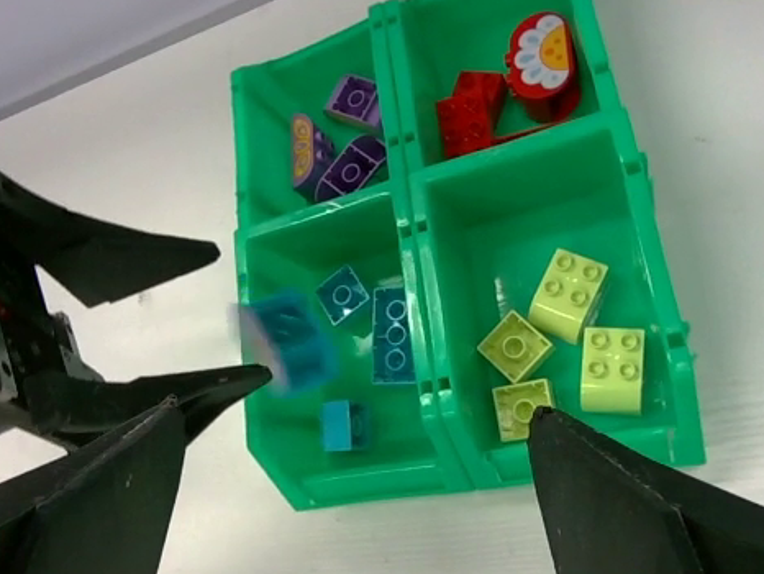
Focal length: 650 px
Which way, right or left, would the yellow-green lego at pixel (564,307) travel in the picture if someone kicked it straight at the purple brick at pixel (353,104)?
(A) left
(B) right

(A) left

If the image were flipped vertically, which would be further left, the yellow-green lego at pixel (564,307) or the purple brick at pixel (353,104)?
(A) the yellow-green lego
(B) the purple brick

(B) the purple brick

